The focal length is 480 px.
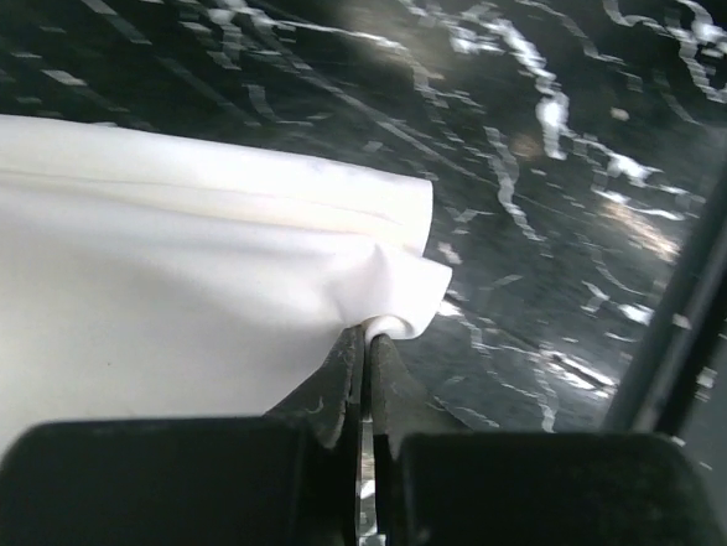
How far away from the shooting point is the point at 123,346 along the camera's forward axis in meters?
0.13

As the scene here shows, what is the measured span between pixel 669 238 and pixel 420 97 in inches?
4.63

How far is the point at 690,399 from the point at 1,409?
0.25 meters

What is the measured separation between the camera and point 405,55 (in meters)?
0.15

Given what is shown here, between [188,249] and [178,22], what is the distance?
0.06 metres

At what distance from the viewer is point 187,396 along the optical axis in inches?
5.40

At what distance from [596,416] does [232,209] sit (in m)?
0.16

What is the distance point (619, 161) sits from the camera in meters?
0.18

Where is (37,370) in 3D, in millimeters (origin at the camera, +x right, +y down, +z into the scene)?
(-86, 26, 128)

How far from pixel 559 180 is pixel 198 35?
126mm

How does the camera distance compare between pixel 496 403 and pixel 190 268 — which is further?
pixel 496 403

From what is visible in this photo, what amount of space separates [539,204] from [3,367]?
169mm

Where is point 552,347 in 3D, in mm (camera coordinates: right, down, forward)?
(70, 28, 177)

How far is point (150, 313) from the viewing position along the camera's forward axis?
0.13m

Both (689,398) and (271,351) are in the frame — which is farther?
(689,398)

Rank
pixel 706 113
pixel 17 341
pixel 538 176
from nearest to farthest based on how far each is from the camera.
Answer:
pixel 17 341
pixel 538 176
pixel 706 113

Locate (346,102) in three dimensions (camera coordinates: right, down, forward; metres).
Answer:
(-0.005, -0.052, 0.148)

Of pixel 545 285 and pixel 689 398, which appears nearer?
pixel 545 285

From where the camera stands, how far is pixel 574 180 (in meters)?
0.17

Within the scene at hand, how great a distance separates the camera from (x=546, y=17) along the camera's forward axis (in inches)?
6.53

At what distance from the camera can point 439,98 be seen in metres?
0.16

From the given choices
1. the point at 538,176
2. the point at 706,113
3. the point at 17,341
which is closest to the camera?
the point at 17,341

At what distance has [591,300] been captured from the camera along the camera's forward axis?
0.18m
